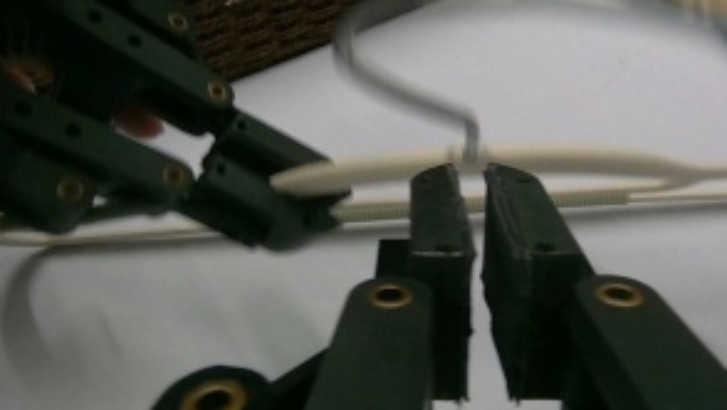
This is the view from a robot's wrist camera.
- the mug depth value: Can't see any mug.
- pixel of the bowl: Can't see any bowl.
- the surface at [60, 223] distance from lens: 0.130 metres.
